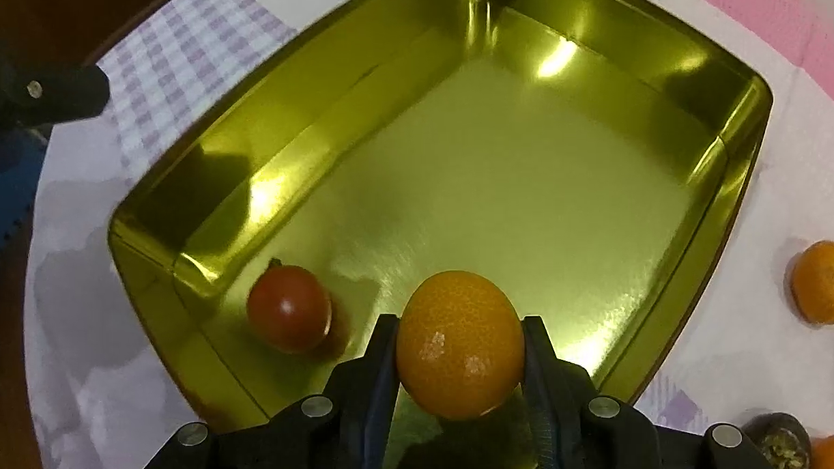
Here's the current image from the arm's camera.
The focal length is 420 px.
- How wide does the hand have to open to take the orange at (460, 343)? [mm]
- 31 mm
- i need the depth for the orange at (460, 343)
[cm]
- 9.4 cm
